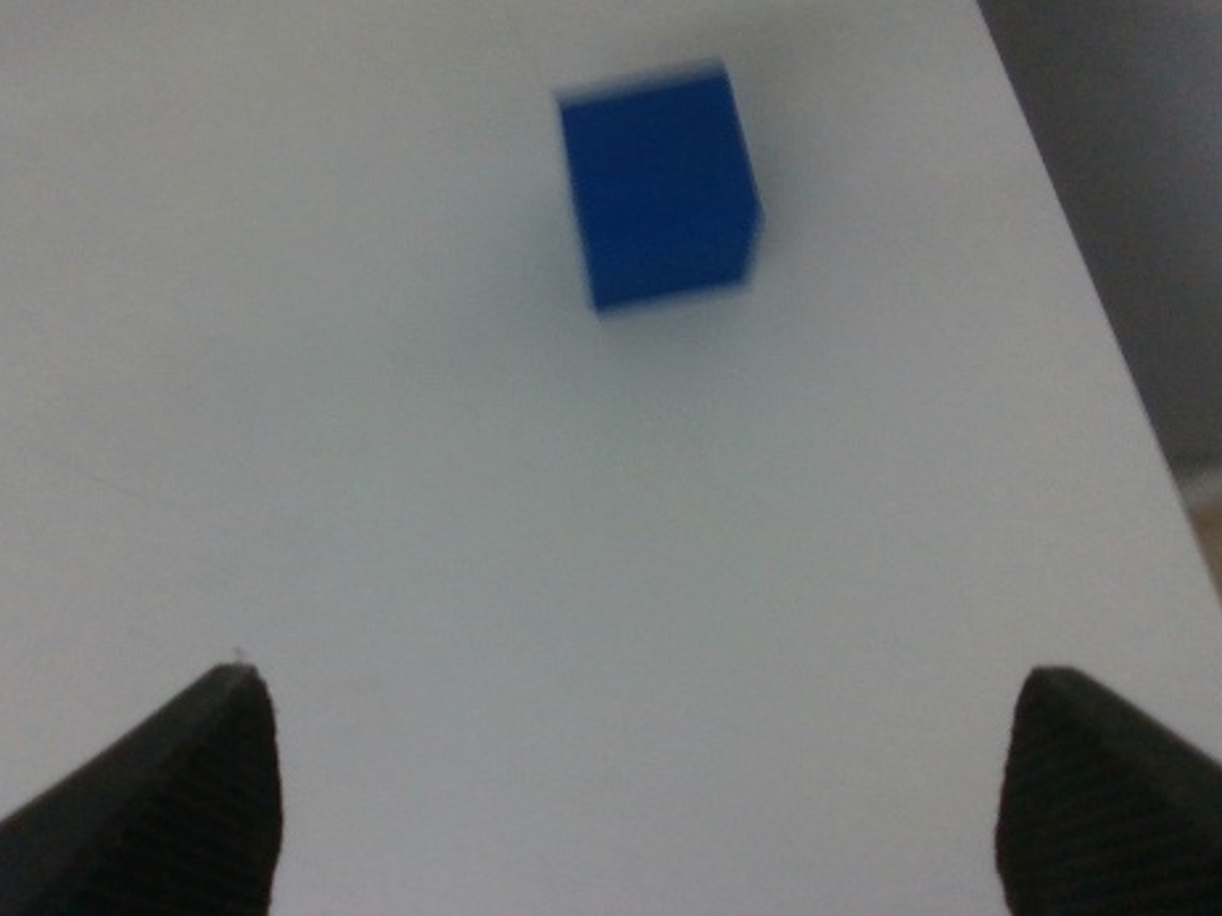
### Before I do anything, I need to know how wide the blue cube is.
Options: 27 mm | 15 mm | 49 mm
49 mm

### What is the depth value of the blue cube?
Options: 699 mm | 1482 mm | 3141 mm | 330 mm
330 mm

